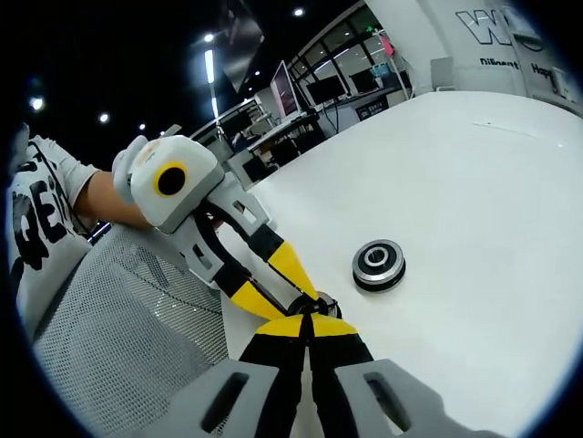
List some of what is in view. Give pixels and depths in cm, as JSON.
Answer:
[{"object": "loose wheel", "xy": [378, 264], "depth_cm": 13.0}]

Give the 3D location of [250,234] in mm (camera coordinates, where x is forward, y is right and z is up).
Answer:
(143, -37, -8)

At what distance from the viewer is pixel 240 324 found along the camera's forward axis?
6.82 inches

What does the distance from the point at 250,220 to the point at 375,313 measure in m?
0.120

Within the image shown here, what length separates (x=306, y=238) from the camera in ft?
0.771

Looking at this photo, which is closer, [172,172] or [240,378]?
[240,378]

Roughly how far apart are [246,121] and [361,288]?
352.7 cm

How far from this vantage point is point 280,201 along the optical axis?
0.374 m

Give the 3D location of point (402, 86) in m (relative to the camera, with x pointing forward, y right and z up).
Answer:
(1.681, 1.277, 1.707)

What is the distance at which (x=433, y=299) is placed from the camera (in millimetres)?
102

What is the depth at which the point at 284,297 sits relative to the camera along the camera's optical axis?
7.02 inches

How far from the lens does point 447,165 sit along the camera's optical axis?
20.0 centimetres

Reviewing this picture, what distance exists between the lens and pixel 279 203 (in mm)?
371

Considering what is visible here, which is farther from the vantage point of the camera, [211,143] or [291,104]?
[211,143]

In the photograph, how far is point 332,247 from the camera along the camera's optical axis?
0.656 feet

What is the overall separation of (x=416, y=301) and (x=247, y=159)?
3714 mm

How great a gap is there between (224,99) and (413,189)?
16.125 ft

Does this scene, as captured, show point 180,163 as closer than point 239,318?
Yes
